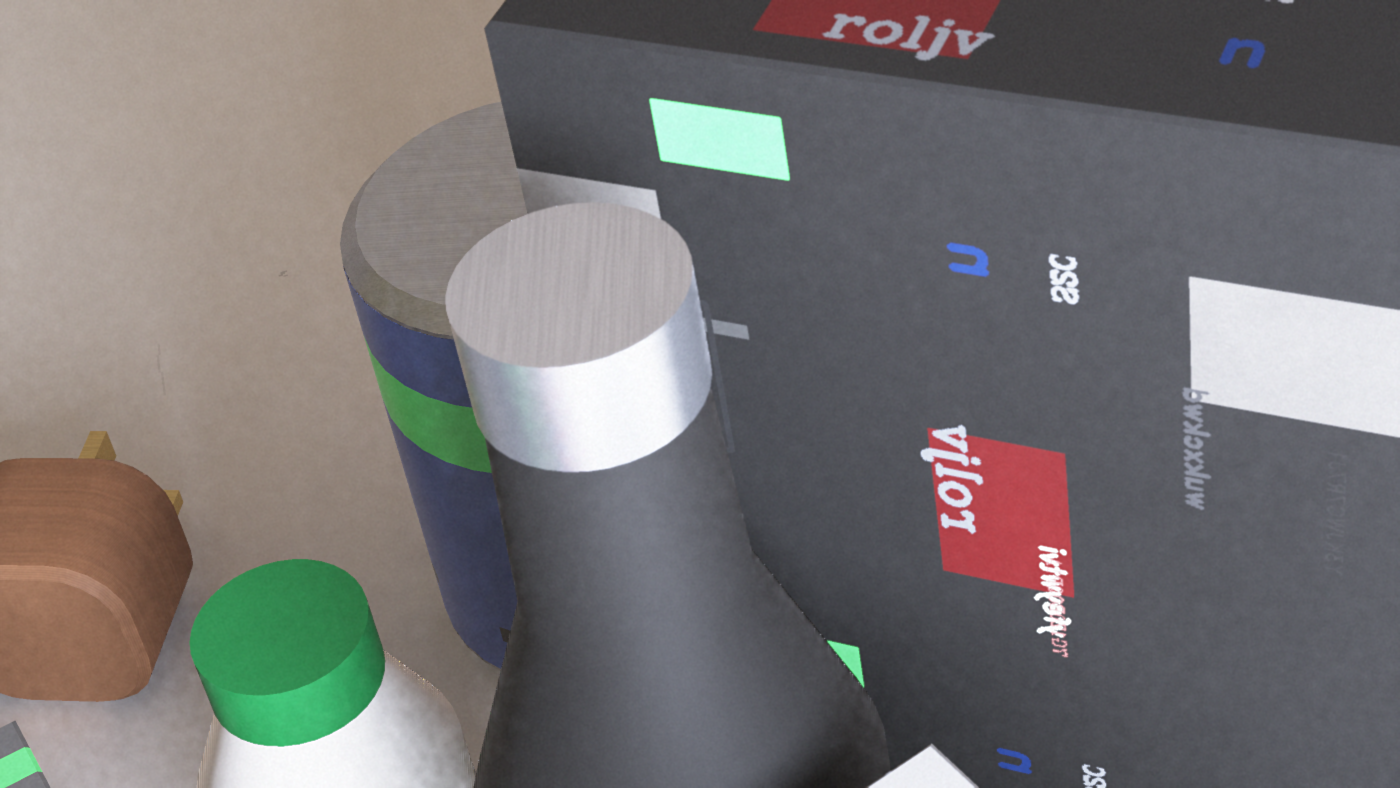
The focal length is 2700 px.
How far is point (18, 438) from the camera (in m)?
0.670
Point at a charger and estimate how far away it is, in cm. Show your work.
Location: (86, 575)
Edges: (96, 431), (96, 701)
Size in the image = 701 - 431 = 270 px
True size: about 6.2 cm
Depth = focal length * true size / size in the image = 2700 * 6.2 / 270 = 62.0 cm
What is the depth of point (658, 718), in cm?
35.0
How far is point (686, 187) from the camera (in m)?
0.351
